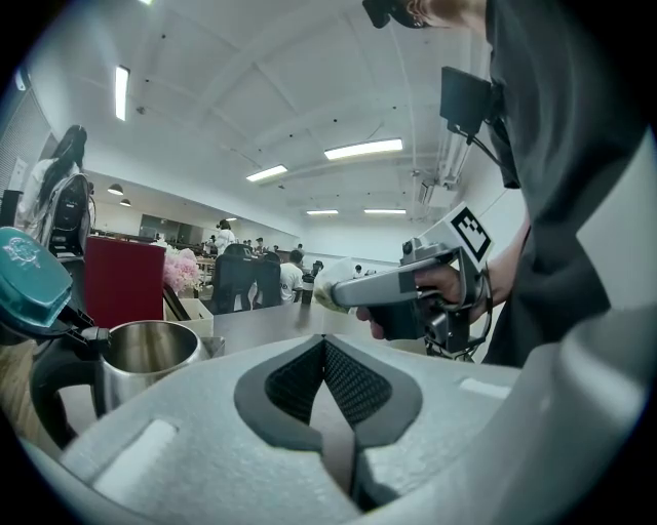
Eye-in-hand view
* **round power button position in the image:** No round power button visible.
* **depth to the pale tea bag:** 15 cm.
